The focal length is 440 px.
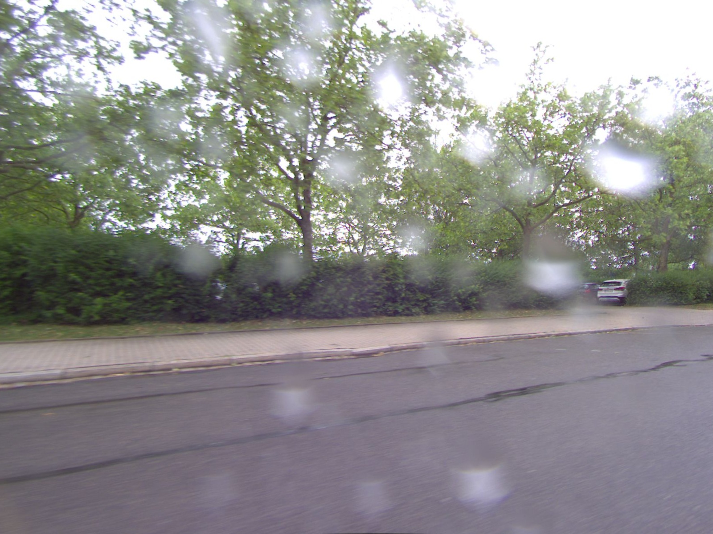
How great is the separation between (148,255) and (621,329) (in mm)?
14311

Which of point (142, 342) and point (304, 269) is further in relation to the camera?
point (304, 269)

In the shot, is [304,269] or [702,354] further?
[304,269]

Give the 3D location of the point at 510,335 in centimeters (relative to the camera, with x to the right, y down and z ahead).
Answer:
(424, 181, 1182)

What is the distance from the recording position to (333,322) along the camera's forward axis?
42.2 ft

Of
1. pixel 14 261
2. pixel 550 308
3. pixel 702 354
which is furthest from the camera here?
pixel 550 308

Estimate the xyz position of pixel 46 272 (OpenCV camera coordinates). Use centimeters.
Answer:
(-776, 13, 1141)

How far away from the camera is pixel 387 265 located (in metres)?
15.0

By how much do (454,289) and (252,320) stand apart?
745 centimetres

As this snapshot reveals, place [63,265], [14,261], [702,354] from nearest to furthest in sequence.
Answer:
[702,354]
[63,265]
[14,261]

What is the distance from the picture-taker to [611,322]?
569 inches

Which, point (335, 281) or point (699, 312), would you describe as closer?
point (335, 281)

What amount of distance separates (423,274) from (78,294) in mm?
10366

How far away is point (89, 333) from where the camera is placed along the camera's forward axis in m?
10.2

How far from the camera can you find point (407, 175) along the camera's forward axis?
19.0 meters

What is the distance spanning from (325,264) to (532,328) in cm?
662

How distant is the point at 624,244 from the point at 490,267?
20.7 metres

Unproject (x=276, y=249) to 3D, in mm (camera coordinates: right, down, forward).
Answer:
(-2489, -531, 13824)

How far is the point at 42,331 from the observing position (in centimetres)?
1030

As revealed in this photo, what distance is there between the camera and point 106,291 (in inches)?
476

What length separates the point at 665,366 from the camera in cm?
750

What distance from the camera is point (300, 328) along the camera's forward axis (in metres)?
12.0

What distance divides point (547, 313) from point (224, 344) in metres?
12.5
